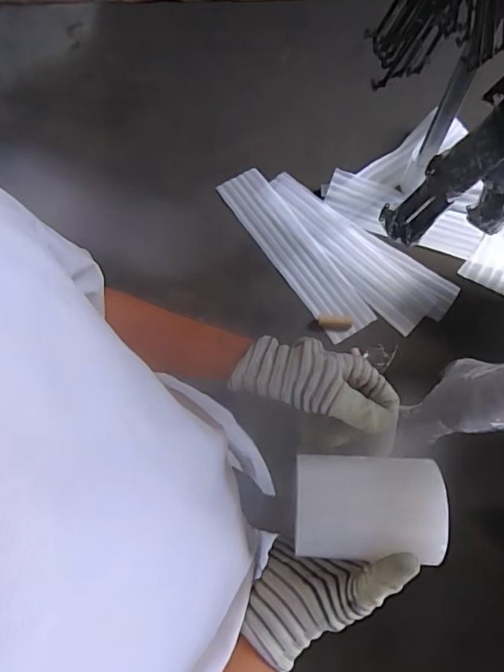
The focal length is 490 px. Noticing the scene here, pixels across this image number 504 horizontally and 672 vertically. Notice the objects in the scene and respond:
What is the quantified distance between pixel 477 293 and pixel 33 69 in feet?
5.822

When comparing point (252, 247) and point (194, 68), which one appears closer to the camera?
point (252, 247)

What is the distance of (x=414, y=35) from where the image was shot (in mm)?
959

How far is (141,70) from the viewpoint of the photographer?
6.082ft

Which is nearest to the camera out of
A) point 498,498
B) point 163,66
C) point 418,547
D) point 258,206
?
point 418,547

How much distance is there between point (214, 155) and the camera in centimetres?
192.8

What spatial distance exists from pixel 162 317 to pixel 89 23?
189.2 centimetres

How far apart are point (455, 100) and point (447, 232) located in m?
0.468

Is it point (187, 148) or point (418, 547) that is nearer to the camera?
point (418, 547)

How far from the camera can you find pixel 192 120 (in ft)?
6.280

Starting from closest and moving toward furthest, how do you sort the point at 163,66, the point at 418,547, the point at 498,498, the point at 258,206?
the point at 418,547 → the point at 498,498 → the point at 258,206 → the point at 163,66

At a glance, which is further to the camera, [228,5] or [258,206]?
[228,5]

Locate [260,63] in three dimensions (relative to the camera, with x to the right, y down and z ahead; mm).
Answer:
(33, -1051, 1892)

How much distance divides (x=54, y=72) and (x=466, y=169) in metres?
1.708

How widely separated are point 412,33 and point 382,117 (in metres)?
0.872

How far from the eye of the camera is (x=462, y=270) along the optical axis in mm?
1557

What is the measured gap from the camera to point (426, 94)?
1.728m

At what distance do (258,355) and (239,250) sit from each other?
4.428ft

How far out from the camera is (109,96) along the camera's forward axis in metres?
1.874

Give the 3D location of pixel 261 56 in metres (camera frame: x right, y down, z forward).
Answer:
(0.039, -1.081, 1.896)

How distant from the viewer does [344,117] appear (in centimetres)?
184.1

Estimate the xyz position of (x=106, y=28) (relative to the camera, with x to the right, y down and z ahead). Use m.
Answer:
(-0.546, -1.156, 1.847)

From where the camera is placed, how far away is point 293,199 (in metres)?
1.657
